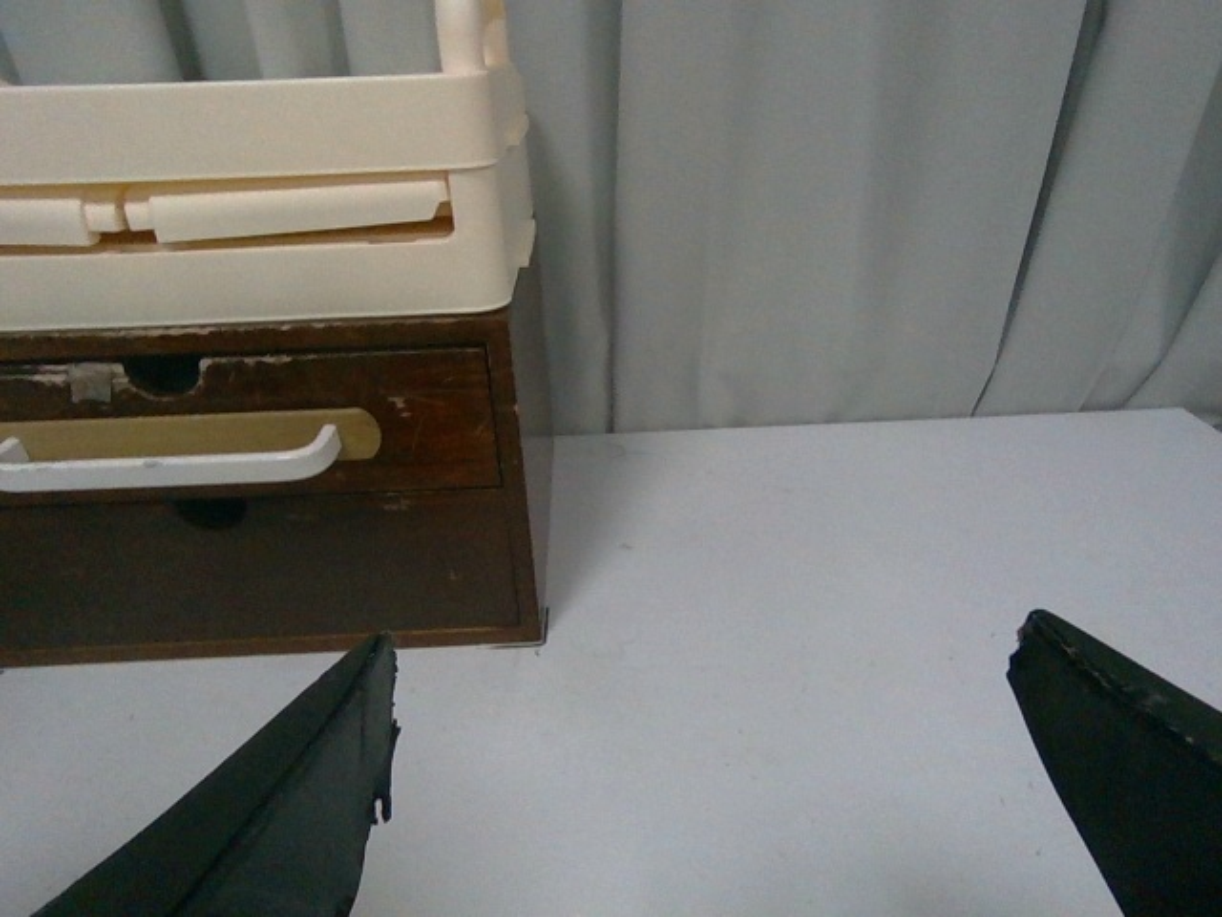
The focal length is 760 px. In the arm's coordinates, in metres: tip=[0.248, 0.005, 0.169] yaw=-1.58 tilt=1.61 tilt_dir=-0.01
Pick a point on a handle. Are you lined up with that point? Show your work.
Handle: at (23, 476)
Spot straight below the gripper: below the image
Error right in the image ≈ -0.295 m
Error up in the image ≈ 0.240 m
Image right, in the arm's axes = (cos(yaw), sin(yaw)) = (cos(-1.58), sin(-1.58)) = (-0.009, -1.000)
Image up, in the arm's axes = (-sin(yaw), cos(yaw)) = (1.000, -0.009)
Move = error right · image right + error up · image up = -0.295 · (-0.009, -1.000) + 0.240 · (1.000, -0.009) = (0.243, 0.293) m
Target = tip + move = (0.248, 0.005) + (0.243, 0.293) = (0.491, 0.298) m
Length of the move = √(0.243² + 0.293²) = 0.381 m
Lined up (within 0.02 m)? 0.381 ≥ 0.02, so no
